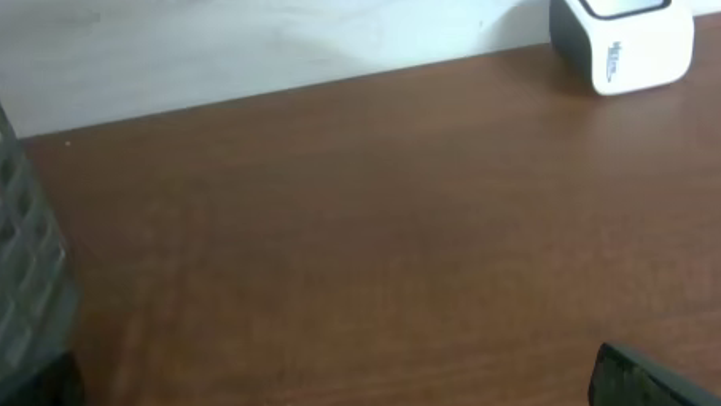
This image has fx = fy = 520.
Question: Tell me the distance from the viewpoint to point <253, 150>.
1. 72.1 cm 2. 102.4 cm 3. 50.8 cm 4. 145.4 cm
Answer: 3.

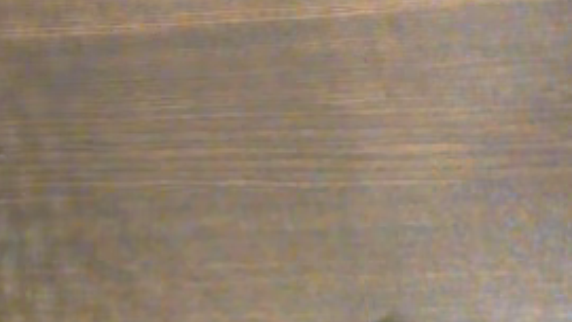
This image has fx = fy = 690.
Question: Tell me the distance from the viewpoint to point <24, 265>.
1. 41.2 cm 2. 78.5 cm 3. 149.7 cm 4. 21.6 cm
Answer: 1.

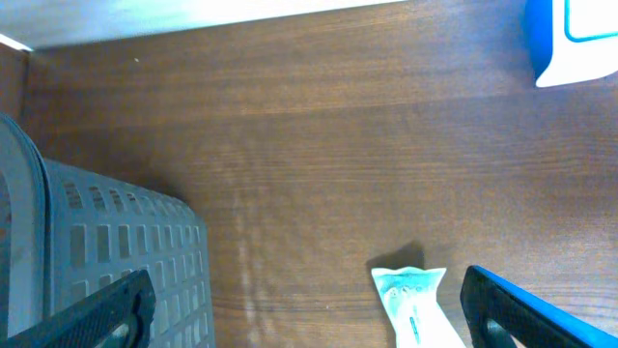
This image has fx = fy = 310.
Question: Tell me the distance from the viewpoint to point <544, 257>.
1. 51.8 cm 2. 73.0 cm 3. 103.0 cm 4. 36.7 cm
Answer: 4.

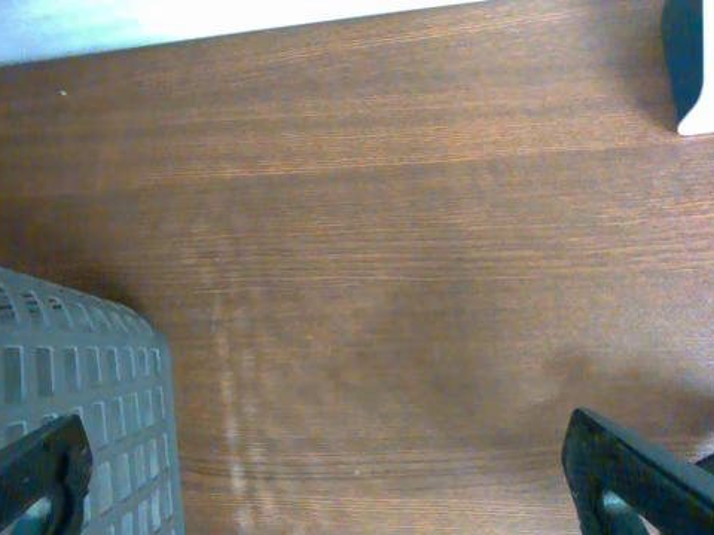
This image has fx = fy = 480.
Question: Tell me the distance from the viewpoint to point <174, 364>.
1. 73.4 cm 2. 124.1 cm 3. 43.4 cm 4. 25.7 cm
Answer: 3.

